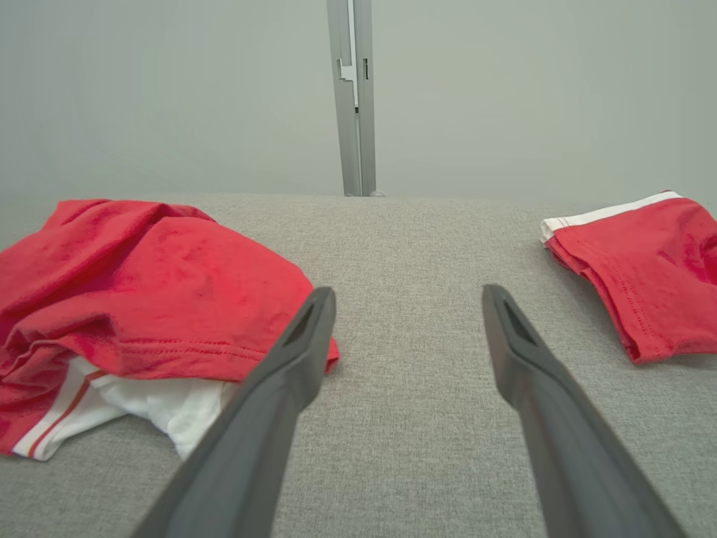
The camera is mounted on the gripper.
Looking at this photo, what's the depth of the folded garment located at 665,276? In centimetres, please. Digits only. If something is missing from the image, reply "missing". 22.4
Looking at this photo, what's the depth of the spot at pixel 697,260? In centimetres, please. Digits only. 26.0
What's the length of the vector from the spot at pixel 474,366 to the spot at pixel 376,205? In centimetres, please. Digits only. 25.4
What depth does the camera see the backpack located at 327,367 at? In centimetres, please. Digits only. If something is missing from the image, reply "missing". missing
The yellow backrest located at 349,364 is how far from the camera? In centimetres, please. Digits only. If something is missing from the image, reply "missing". missing
